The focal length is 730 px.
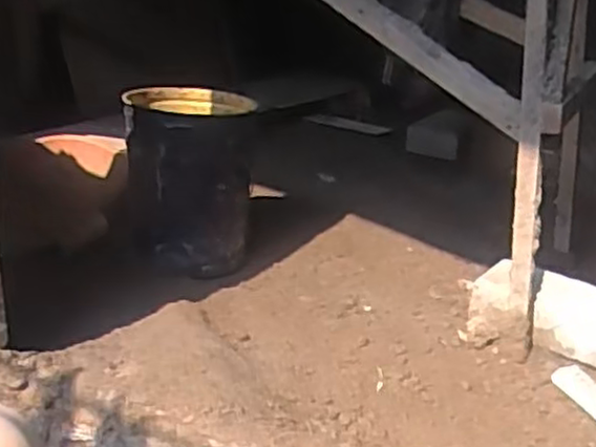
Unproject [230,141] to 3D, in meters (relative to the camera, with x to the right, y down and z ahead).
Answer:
(-0.144, -0.175, 1.562)

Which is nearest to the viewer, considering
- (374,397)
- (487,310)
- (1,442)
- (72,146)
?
(1,442)

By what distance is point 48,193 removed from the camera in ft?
6.046

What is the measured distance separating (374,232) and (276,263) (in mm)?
376

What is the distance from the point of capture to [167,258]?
63.45 inches

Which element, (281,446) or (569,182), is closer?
(281,446)

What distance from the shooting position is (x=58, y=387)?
1069 mm

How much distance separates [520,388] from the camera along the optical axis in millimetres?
1348

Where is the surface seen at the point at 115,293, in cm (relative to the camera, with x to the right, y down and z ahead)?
(-40.2, 15.4, 163.4)

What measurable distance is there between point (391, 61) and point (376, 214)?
528mm

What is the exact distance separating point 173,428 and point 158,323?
0.351 meters

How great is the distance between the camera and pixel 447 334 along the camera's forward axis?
1.484 m

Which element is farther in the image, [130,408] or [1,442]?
[130,408]

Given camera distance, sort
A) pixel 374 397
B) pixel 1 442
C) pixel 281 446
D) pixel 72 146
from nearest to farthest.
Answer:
1. pixel 1 442
2. pixel 281 446
3. pixel 374 397
4. pixel 72 146

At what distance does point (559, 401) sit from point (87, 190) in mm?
1255

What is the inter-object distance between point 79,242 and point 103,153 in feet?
1.352

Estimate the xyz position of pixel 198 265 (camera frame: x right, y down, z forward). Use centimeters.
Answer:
(-21.8, 9.3, 161.8)

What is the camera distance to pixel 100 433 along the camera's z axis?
105.1 cm

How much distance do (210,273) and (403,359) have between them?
48.6 cm

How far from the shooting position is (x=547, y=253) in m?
1.989

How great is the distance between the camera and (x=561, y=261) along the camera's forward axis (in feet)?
6.654

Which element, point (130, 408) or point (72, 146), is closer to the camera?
point (130, 408)

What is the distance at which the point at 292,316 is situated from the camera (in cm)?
152.0
